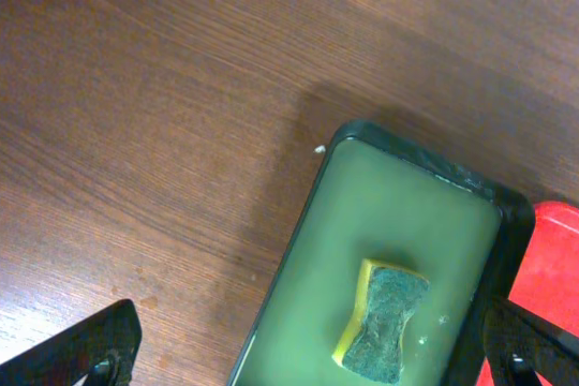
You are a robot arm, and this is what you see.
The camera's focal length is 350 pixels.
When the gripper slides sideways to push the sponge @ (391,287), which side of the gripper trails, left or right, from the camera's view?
left
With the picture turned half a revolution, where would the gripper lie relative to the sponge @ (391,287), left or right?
right
